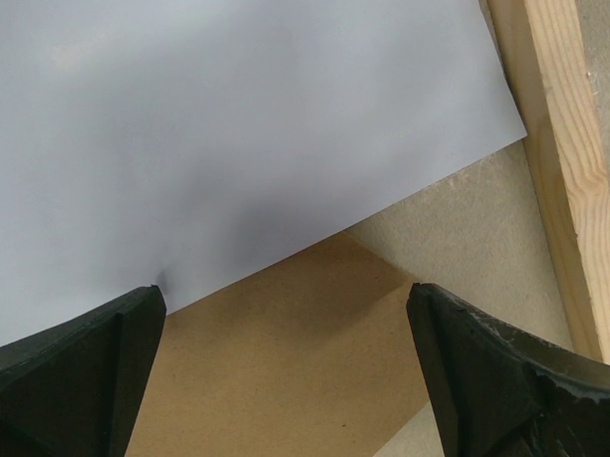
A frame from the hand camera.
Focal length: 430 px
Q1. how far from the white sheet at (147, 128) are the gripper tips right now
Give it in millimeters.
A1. 72mm.

